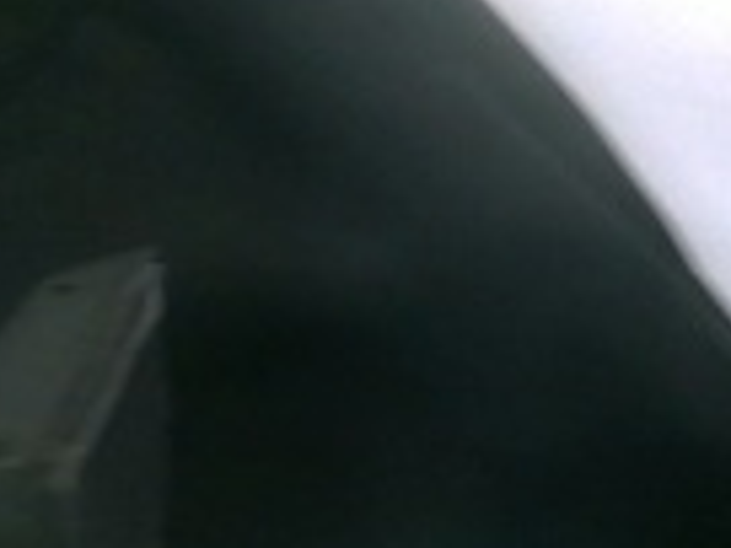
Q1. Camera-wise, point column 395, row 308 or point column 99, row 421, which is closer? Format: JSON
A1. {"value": "point column 99, row 421"}

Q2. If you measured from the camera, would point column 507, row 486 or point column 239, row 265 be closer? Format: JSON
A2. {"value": "point column 507, row 486"}

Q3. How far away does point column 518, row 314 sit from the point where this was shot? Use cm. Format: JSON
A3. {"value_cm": 12}

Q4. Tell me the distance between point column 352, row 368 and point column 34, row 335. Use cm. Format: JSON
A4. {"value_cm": 5}

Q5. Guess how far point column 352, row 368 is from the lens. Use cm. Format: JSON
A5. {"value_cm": 13}

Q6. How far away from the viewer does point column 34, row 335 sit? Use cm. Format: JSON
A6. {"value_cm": 8}

